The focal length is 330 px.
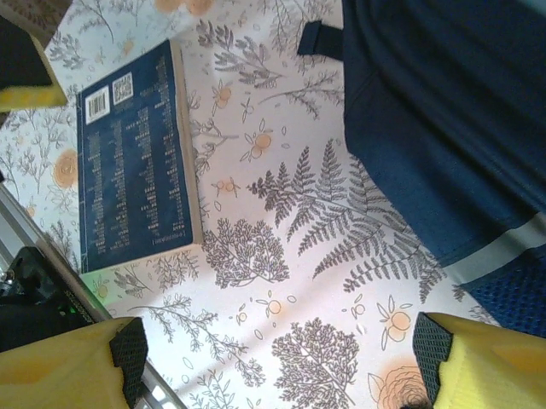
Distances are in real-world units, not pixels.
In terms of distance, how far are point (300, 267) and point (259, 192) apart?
0.063 metres

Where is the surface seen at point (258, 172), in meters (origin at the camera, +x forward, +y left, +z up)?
(0.251, 0.013, 0.024)

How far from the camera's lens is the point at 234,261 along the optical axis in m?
0.247

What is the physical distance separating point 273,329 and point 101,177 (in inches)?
8.06

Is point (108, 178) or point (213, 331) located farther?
point (108, 178)

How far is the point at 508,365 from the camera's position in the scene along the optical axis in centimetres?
6.3

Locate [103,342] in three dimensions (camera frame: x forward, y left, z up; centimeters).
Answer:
(7.4, 3.8, -3.1)

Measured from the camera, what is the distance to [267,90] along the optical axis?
0.261 meters

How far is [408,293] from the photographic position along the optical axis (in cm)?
19.8

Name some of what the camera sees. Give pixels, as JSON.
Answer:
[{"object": "student bag", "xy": [444, 119]}]

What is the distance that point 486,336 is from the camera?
0.241 ft

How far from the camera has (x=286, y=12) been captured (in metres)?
0.266

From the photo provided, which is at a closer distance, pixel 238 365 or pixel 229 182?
pixel 238 365

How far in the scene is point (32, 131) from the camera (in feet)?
1.222

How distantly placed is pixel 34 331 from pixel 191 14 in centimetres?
30.0

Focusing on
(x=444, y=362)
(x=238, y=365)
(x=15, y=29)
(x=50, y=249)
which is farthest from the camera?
(x=50, y=249)

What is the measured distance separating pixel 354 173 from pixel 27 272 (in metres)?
0.324

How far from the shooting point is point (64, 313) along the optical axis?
0.286 metres
